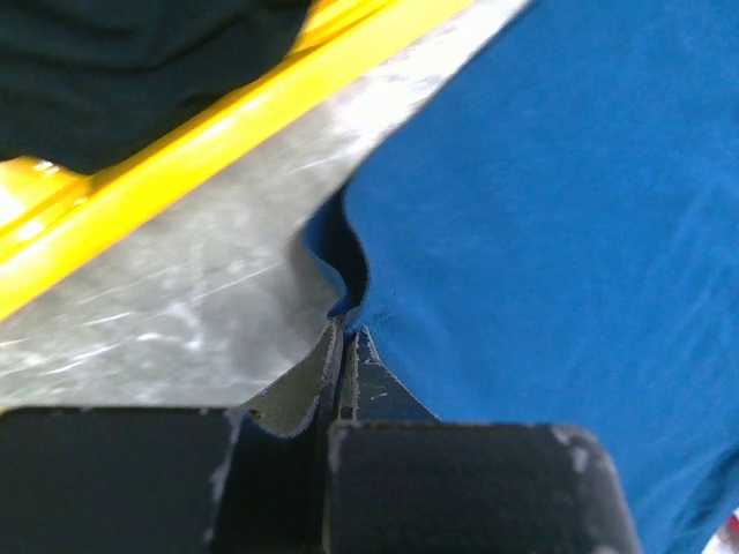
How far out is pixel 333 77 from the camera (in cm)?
12.4

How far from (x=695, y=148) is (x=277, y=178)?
1.004 feet

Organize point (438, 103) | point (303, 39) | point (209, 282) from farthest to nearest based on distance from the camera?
point (438, 103) > point (209, 282) > point (303, 39)

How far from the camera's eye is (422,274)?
23.7cm

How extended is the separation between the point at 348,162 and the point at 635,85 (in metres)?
0.198

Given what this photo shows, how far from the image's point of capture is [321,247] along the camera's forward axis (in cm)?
20.4

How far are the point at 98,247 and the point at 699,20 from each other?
361mm

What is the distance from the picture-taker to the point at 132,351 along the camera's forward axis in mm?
181

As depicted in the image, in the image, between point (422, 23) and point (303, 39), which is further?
point (303, 39)

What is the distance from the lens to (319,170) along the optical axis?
19.6cm

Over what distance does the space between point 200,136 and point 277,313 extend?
10.6cm

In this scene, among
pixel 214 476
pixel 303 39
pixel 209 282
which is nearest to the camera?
pixel 214 476

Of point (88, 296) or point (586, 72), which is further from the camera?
point (586, 72)

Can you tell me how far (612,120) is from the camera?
272 mm

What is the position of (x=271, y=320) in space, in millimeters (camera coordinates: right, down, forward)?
(-44, 18, 206)

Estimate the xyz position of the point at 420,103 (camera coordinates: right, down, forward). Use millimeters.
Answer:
(25, -82, 209)

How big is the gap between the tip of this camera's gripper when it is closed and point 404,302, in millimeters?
87

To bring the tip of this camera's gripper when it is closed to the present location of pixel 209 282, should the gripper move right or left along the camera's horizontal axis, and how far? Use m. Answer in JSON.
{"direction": "left", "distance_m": 0.060}

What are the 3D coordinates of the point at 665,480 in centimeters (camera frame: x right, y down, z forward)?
(29.7, 20.0, 44.5)

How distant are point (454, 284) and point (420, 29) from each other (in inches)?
5.69

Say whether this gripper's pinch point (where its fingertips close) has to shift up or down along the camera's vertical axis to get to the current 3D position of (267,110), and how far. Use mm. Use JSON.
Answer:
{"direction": "up", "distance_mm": 62}

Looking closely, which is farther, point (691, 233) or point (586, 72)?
point (691, 233)

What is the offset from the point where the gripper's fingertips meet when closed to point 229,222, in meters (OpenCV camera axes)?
(-0.051, -0.041, 0.035)

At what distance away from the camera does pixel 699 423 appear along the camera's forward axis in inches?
17.69

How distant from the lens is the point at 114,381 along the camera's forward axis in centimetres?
18.1

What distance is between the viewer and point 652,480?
43.5cm

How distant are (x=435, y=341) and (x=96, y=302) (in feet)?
0.543
